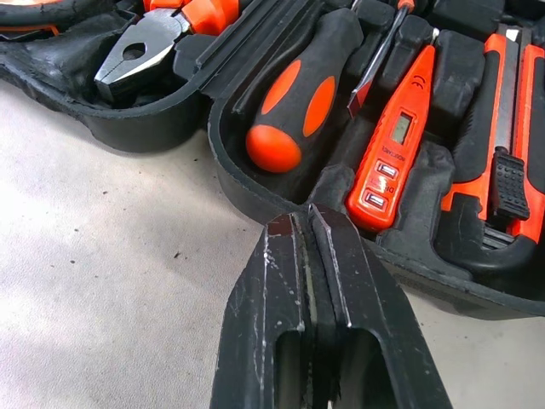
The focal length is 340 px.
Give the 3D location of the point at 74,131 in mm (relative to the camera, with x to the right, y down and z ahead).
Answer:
(-78, -29, 131)

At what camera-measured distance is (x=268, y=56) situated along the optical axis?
132mm

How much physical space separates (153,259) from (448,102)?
133mm

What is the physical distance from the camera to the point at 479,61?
15.4 centimetres

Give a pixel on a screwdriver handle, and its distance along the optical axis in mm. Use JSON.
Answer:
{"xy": [298, 95], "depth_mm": 121}

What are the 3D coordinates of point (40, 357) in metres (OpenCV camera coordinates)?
(-0.067, 0.044, 0.096)

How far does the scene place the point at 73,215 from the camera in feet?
0.38

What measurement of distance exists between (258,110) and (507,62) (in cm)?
12.4

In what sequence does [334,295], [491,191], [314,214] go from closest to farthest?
[334,295]
[314,214]
[491,191]

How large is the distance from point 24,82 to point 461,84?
0.571ft

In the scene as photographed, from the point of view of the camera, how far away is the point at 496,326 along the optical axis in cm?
11.6

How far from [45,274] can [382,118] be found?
13.0 cm

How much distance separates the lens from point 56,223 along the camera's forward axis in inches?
4.49

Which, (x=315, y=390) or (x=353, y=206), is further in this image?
(x=353, y=206)

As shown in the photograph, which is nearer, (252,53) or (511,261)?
(511,261)

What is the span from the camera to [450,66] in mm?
147

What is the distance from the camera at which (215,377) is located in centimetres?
5.2

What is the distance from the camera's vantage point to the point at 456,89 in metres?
0.14
